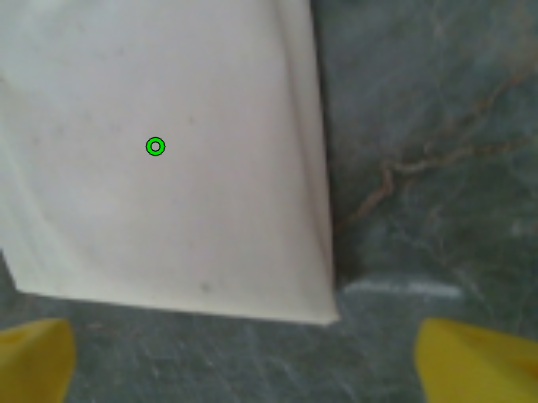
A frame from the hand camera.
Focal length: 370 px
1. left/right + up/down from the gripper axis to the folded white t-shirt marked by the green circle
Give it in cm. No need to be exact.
left 4 and up 3
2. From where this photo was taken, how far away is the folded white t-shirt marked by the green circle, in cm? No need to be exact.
15
